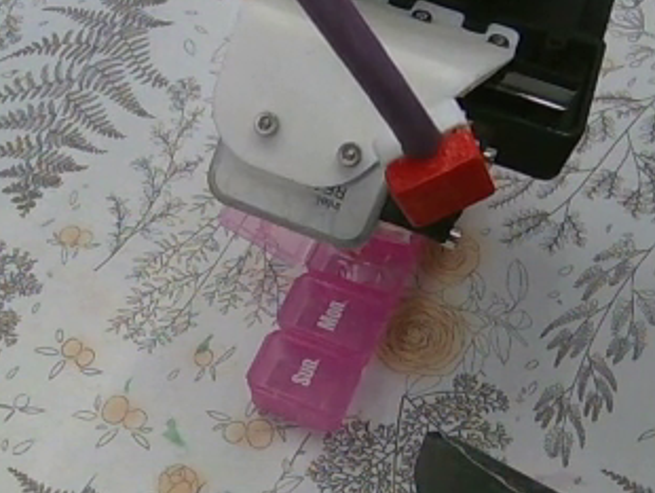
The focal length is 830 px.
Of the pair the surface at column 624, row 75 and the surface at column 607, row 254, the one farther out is the surface at column 624, row 75.
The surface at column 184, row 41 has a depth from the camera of 450 millimeters.
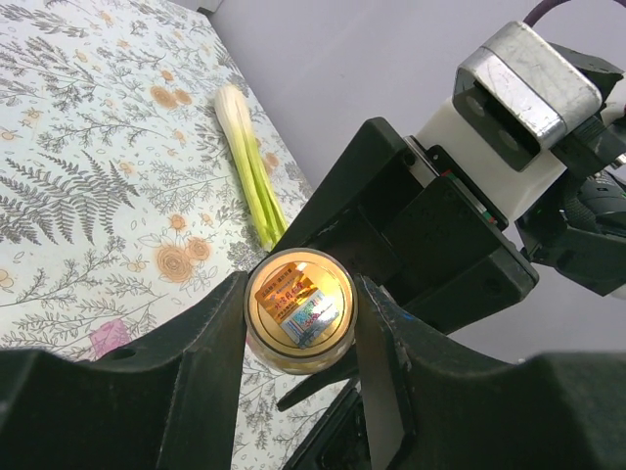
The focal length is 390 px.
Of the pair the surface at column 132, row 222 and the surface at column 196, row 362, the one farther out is the surface at column 132, row 222.
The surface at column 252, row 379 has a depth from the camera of 406 millimeters.
